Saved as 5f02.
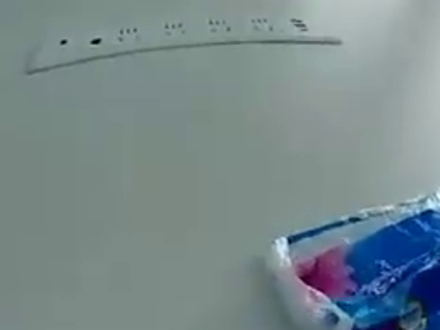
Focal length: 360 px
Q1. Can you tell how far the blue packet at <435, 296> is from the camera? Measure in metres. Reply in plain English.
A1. Depth: 0.123 m.

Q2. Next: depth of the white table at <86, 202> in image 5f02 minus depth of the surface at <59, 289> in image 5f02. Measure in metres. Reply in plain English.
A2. The white table at <86, 202> in image 5f02 is farther by 0.033 m.

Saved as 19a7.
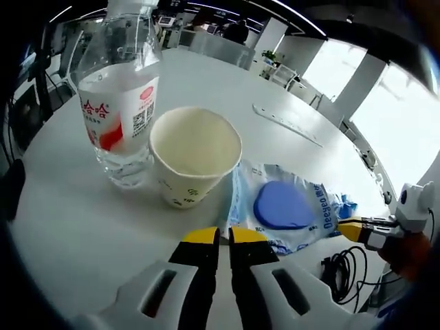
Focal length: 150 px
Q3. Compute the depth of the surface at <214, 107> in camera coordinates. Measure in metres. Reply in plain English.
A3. Estimated at 0.294 m.

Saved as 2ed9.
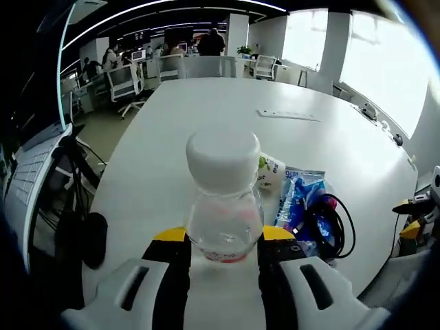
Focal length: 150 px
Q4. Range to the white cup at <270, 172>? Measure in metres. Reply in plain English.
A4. Roughly 0.219 m.

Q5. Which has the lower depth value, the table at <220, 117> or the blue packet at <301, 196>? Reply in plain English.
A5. Looks like the blue packet.

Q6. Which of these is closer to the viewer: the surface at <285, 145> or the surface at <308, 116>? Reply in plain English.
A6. The closer one is the surface at <285, 145>.

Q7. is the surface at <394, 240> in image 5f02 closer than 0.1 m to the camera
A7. no

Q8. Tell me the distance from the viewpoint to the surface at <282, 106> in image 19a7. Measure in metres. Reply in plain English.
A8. Looks like 0.501 m.

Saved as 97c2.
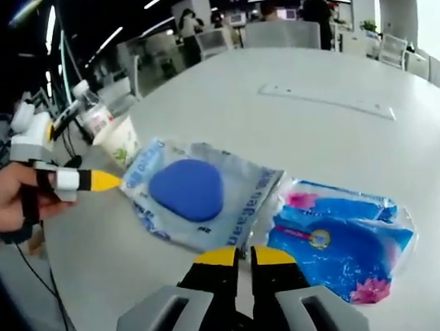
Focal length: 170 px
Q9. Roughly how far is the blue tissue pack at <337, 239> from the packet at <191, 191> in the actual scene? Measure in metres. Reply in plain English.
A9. Close to 0.156 m.

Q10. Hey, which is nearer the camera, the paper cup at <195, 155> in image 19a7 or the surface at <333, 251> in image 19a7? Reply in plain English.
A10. The paper cup at <195, 155> in image 19a7 is closest.

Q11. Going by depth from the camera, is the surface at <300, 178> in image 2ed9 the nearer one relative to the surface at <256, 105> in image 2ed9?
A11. yes

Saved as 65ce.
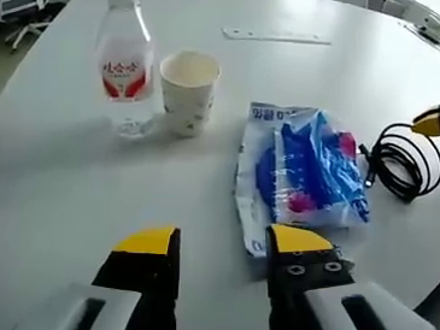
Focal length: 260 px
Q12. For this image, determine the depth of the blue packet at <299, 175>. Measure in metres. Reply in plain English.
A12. It's 0.258 m away.

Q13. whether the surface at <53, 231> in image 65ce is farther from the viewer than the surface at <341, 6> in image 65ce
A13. no

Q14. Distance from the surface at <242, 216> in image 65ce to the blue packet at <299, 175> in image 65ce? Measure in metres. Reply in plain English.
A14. I'd say 0.076 m.

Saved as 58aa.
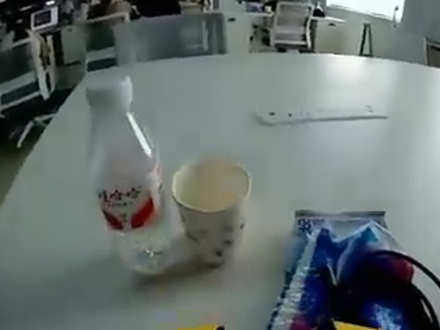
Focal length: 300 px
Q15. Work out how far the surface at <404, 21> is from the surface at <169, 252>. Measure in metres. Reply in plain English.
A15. Roughly 3.368 m in a straight line.

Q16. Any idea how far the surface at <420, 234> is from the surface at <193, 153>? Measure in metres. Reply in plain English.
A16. approx 0.330 m

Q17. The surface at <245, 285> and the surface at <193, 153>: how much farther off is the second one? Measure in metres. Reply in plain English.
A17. Roughly 0.195 m farther from the camera.

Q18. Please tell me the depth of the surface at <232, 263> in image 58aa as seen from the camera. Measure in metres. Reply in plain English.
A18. Maybe 0.267 m.

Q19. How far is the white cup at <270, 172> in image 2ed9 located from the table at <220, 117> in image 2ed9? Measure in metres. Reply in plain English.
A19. Around 0.283 m, point to point.

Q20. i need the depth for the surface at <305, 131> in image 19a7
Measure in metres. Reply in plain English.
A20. Roughly 0.445 m.

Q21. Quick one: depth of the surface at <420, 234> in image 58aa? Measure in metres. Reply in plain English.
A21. 0.277 m, roughly.

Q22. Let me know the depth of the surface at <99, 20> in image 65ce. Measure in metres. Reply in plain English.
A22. It's roughly 0.505 m from the lens.

